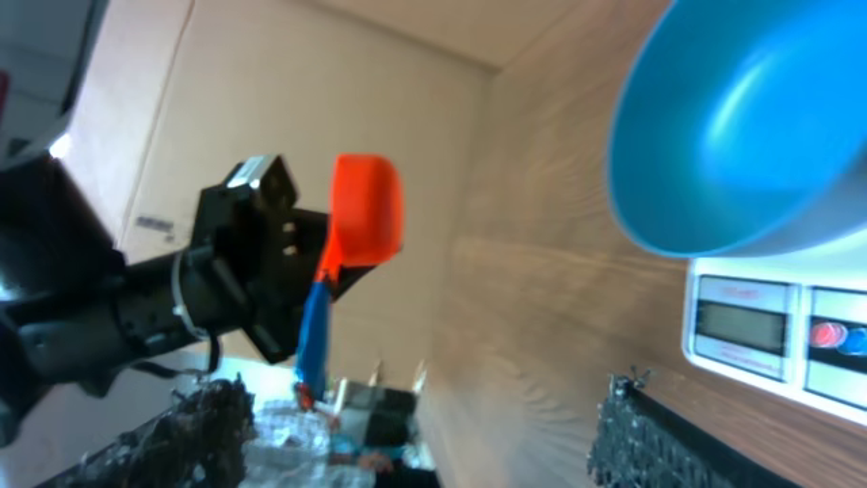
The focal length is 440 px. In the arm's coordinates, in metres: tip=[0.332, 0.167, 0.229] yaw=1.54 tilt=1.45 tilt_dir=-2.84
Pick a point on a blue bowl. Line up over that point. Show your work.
Blue bowl: pixel (738, 161)
Where the gripper would land: right of the picture
Offset right in the picture ≈ 0.005 m (measured in the arm's xy plane; from this camera angle, the point appears left of the landing spot)
Offset up in the picture ≈ 0.186 m
Picture right, in the arm's axes = (cos(yaw), sin(yaw)) = (cos(1.54), sin(1.54)) = (0.031, 1.000)
Picture up, in the arm's axes = (-sin(yaw), cos(yaw)) = (-1.000, 0.031)
Move = offset right × picture right + offset up × picture up = 0.005 × (0.031, 1.000) + 0.186 × (-1.000, 0.031) = (-0.186, 0.011) m
Target = tip + move = (0.332, 0.167) + (-0.186, 0.011) = (0.146, 0.178) m
Length of the move = √((-0.186)² + 0.011²) = 0.186 m
Lined up to begin with (within 0.02 m)? 0.186 ≥ 0.02, so no
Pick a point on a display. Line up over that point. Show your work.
Display: pixel (751, 327)
Where the gripper would land: right of the picture
Offset right in the picture ≈ -0.053 m
Offset up in the picture ≈ 0.106 m
Picture right, in the arm's axes = (cos(yaw), sin(yaw)) = (cos(1.54), sin(1.54)) = (0.031, 1.000)
Picture up, in the arm's axes = (-sin(yaw), cos(yaw)) = (-1.000, 0.031)
Move = offset right × picture right + offset up × picture up = -0.053 × (0.031, 1.000) + 0.106 × (-1.000, 0.031) = (-0.108, -0.050) m
Target = tip + move = (0.332, 0.167) + (-0.108, -0.050) = (0.224, 0.117) m
Length of the move = √((-0.108)² + (-0.050)²) = 0.119 m
Lined up to begin with (within 0.02 m)? 0.119 ≥ 0.02, so no
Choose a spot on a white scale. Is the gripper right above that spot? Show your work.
White scale: pixel (775, 311)
Where the gripper would land: right of the picture
Offset right in the picture ≈ -0.035 m
Offset up in the picture ≈ 0.105 m
Picture right, in the arm's axes = (cos(yaw), sin(yaw)) = (cos(1.54), sin(1.54)) = (0.031, 1.000)
Picture up, in the arm's axes = (-sin(yaw), cos(yaw)) = (-1.000, 0.031)
Move = offset right × picture right + offset up × picture up = -0.035 × (0.031, 1.000) + 0.105 × (-1.000, 0.031) = (-0.106, -0.032) m
Target = tip + move = (0.332, 0.167) + (-0.106, -0.032) = (0.226, 0.135) m
Length of the move = √((-0.106)² + (-0.032)²) = 0.111 m
Lined up (within 0.02 m)? 0.111 ≥ 0.02, so no
